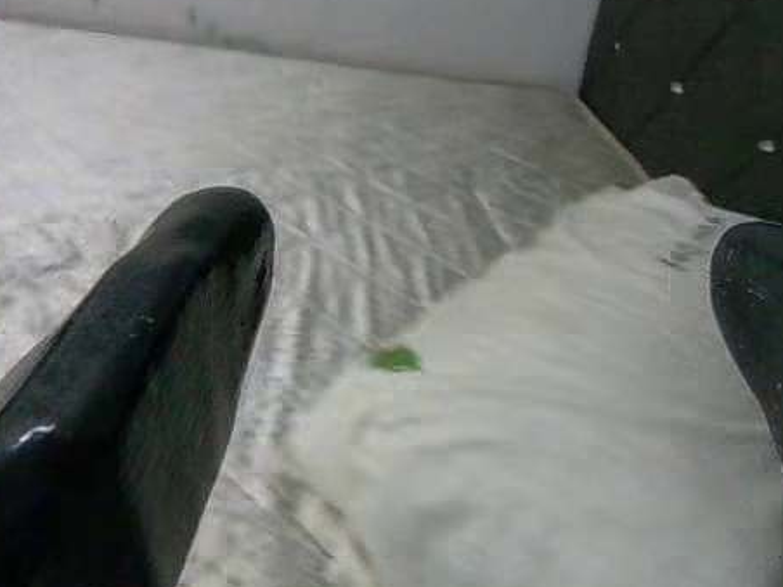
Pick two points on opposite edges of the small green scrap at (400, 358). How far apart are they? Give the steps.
Actual size ≈ 4.0 cm
Edges: (369, 358), (420, 358)
Apparent size = 420 − 369 = 51 px
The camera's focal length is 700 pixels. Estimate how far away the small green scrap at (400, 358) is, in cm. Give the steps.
Depth = focal length × actual size / apparent size = 700 × 4.0 / 51 = 54.9 cm
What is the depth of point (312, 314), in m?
0.742
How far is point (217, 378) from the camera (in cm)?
8.4
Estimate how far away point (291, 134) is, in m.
1.138
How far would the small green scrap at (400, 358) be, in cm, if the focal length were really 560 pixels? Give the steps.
Depth = focal length × actual size / apparent size = 560 × 4.0 / 51 = 43.9 cm
